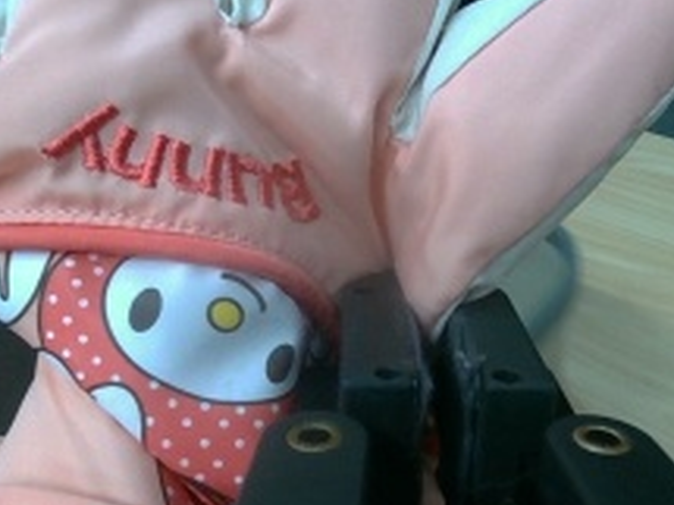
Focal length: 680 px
Which lies at the greater depth: the spot at <581, 428> or the spot at <669, 318>?

the spot at <669, 318>

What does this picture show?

A black gripper is closing on a pink fabric item with red embroidered lettering and a cartoon character's face printed on it.

I need the actual distance from the spot at <487, 393> to the spot at <384, 230>, not the on-screen one.

about 3.9 centimetres

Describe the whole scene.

A pink fabric item with pale trim fills most of the view, with red stitched letters above a printed white cartoon face in a red, white-dotted hood. Black gripper jaws come in from the bottom and meet the fabric. A light wood-look surface is visible on the right.

Taking depth into account, what's the distance between the spot at <183, 443> and the red embroidered lettering at pixel <186, 161>?

about 3.8 centimetres

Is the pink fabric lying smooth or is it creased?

Creased

